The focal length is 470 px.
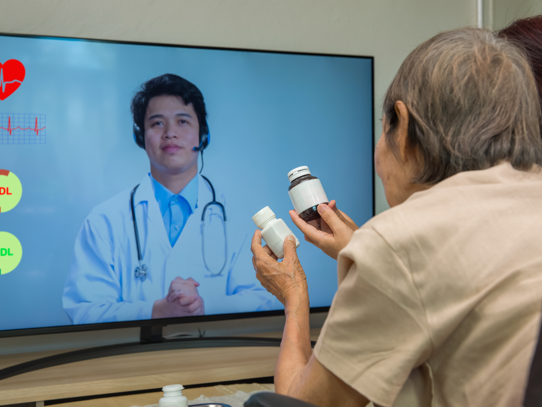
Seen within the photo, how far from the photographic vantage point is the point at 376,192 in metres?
2.17

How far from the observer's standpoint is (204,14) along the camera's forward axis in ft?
6.23

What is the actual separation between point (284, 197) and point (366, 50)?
2.67 ft

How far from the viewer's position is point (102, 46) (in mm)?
1663

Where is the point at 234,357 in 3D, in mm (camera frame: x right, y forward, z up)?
(-128, 1654, -538)

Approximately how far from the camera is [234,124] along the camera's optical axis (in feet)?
5.93

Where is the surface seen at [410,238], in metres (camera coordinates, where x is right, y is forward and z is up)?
(0.16, 0.56, -0.04)

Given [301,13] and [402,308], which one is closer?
[402,308]

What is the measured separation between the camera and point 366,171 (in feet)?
6.52

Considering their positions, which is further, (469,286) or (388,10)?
(388,10)

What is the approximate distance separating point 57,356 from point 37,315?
155 millimetres

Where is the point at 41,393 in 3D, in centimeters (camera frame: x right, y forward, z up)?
(-67, 139, -56)

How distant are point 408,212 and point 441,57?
25cm

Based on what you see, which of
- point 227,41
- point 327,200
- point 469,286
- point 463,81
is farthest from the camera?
point 227,41

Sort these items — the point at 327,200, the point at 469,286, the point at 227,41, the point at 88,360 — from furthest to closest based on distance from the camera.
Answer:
the point at 227,41
the point at 88,360
the point at 327,200
the point at 469,286

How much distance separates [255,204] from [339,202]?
0.36 metres

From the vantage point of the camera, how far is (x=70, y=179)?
64.3 inches

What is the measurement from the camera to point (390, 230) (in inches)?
22.2

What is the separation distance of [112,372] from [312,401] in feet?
3.41

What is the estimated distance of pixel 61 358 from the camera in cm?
159

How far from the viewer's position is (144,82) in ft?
5.61

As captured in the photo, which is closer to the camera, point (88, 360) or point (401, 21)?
point (88, 360)

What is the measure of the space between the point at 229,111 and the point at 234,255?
1.80 feet
